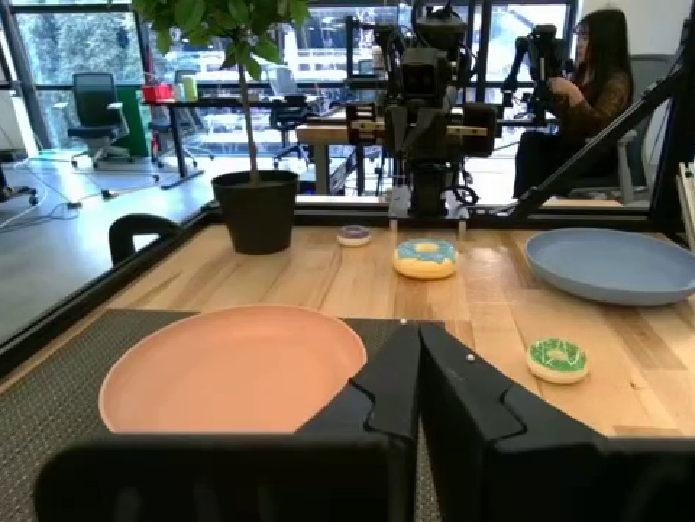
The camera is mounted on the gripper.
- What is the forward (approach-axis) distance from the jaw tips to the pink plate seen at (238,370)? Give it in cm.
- About 23.8 centimetres
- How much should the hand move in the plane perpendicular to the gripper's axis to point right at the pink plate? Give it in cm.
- Left by 12.7 centimetres, then down by 15.9 centimetres
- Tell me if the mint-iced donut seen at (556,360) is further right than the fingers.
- Yep
